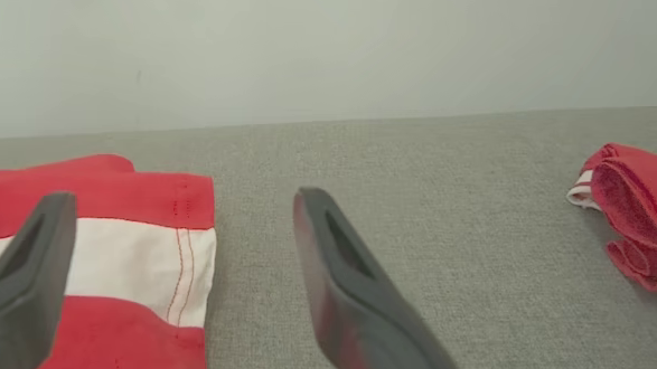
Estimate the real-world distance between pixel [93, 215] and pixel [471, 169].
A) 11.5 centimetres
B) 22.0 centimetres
B
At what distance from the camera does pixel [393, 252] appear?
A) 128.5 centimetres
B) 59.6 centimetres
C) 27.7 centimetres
C
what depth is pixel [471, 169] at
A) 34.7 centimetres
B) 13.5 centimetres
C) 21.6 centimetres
A
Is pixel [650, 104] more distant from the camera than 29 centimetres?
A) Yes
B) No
A
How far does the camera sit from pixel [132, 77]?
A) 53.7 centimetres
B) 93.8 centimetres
A
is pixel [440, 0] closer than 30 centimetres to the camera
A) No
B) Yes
A
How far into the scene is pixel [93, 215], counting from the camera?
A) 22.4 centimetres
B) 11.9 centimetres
A
